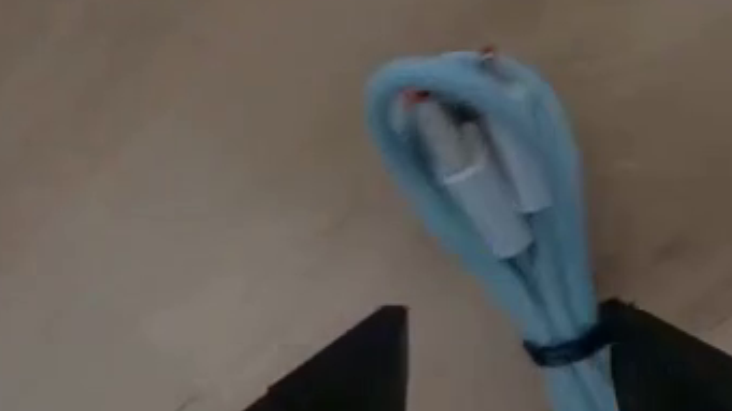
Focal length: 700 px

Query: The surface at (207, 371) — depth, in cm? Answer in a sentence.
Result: From the look of it, the surface at (207, 371) is 13.1 centimetres from the camera.
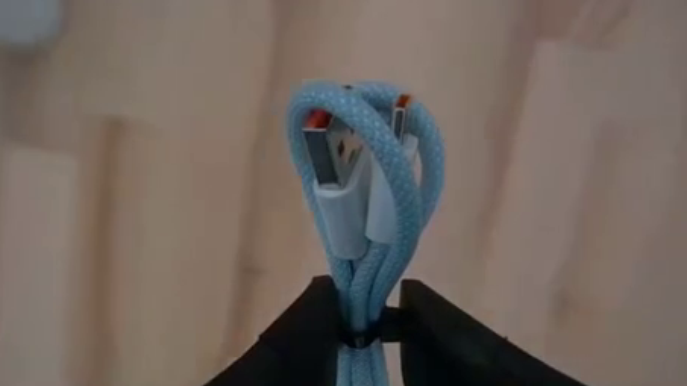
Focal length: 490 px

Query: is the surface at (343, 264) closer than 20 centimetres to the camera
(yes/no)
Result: yes
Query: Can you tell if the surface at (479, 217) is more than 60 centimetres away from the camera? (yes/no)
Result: no
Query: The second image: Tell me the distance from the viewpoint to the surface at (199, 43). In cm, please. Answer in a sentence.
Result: The photo places the surface at (199, 43) at a depth of 25.0 centimetres.
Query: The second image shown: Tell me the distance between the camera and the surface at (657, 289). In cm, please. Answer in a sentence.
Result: The surface at (657, 289) is at a depth of 30.0 centimetres.
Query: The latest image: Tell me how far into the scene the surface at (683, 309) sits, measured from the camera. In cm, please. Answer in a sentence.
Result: The depth of the surface at (683, 309) is 30.4 centimetres.
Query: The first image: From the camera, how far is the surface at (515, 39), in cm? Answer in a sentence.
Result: The z-distance from the camera to the surface at (515, 39) is 10.0 centimetres.
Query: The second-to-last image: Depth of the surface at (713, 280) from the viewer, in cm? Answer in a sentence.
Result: The camera sees the surface at (713, 280) at a depth of 11.3 centimetres.
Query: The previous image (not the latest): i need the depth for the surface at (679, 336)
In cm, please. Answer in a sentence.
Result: Looking through the camera, the surface at (679, 336) is about 8.8 centimetres away.
